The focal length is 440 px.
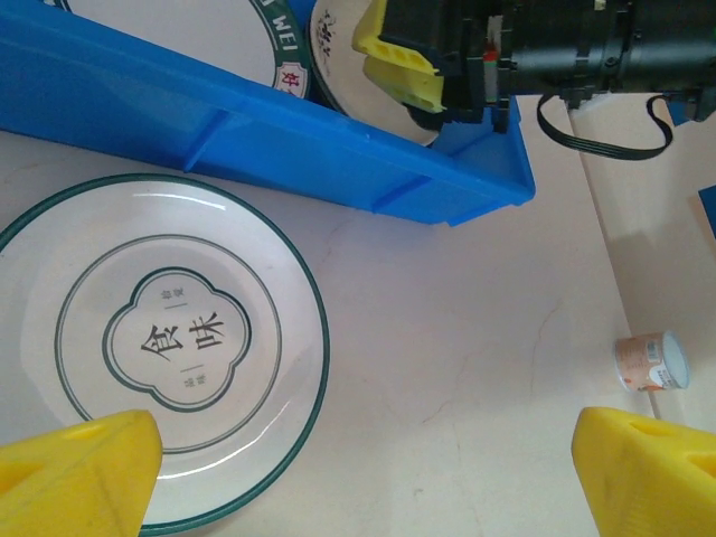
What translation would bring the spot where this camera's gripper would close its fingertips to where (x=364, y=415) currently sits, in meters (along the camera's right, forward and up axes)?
(0.002, 0.210, -0.067)

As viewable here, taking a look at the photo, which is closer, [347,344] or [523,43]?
[523,43]

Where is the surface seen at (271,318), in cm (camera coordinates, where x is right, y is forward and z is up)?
(-5.4, 27.3, -3.1)

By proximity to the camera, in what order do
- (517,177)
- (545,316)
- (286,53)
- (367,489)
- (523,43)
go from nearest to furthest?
(523,43) → (367,489) → (286,53) → (517,177) → (545,316)

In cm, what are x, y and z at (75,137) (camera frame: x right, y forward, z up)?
(-14.3, 22.1, 6.6)

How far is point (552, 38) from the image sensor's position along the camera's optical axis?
0.226 m

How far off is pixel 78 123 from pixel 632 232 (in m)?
0.774

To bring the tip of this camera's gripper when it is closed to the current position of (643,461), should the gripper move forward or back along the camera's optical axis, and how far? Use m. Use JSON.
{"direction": "back", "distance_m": 0.022}

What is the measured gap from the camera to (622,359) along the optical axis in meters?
0.584

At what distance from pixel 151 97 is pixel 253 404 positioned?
16.6 cm

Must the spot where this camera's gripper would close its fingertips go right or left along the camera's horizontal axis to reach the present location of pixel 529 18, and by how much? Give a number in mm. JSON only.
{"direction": "right", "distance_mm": 88}

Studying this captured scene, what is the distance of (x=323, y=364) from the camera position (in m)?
0.272

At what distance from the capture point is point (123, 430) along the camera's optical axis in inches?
3.22

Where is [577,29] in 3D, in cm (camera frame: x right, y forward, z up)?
(11.2, 22.2, 12.2)

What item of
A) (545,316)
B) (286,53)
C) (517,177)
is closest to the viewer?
(286,53)

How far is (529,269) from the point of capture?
1.680ft

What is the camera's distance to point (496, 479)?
0.371 metres

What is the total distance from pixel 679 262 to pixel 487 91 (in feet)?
1.940

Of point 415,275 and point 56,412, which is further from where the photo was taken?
point 415,275

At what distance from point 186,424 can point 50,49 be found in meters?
0.173

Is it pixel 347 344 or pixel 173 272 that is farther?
pixel 347 344

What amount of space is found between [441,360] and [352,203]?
0.151 metres

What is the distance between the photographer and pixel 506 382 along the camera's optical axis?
41.9 centimetres

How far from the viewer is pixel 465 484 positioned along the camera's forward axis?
0.346 metres

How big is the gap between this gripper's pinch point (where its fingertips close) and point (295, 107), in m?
0.163

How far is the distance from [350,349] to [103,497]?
9.45 inches

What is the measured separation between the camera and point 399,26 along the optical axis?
239 millimetres
